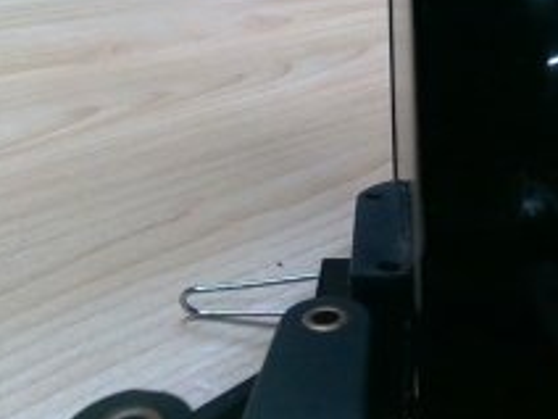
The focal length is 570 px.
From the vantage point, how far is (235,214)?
0.244 m

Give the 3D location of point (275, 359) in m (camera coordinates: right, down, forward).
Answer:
(0.000, 0.018, 0.068)

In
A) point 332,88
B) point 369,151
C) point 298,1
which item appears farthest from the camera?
point 298,1

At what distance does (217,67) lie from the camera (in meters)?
0.346

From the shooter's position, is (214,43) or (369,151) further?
(214,43)

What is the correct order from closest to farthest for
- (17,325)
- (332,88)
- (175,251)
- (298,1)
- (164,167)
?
(17,325) < (175,251) < (164,167) < (332,88) < (298,1)

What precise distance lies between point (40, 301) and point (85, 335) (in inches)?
0.86

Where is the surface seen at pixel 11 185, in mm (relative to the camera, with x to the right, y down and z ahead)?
(-105, -10, 249)

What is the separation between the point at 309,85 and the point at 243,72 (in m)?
0.040

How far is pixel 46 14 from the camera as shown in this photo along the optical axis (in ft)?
1.252

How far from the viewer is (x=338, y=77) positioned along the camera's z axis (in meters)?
0.350

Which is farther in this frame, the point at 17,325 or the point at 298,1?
the point at 298,1

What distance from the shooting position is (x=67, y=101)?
30.4cm

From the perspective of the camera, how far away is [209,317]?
20.1 cm

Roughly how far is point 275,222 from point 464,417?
18.4cm

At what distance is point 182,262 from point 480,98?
183mm

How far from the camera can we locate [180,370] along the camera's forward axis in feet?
0.608

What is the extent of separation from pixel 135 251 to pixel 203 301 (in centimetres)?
3.6

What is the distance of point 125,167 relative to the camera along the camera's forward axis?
26.4 cm

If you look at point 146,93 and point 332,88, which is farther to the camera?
point 332,88

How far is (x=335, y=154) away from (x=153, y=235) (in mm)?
99

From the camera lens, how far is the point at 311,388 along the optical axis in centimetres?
6.3

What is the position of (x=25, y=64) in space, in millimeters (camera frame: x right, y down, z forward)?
(-132, -77, 329)
